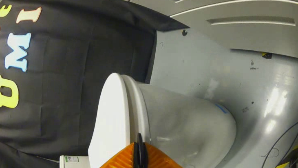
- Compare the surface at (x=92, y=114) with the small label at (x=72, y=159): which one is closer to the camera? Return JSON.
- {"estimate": "small label at (x=72, y=159)"}
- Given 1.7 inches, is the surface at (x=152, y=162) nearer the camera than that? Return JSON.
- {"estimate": false}
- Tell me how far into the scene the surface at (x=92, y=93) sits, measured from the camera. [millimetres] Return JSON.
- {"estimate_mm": 965}
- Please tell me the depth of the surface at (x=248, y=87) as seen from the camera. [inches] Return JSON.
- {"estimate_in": 15.3}
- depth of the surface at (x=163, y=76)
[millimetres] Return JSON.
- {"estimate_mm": 891}
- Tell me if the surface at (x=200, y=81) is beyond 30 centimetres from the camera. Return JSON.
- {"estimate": true}
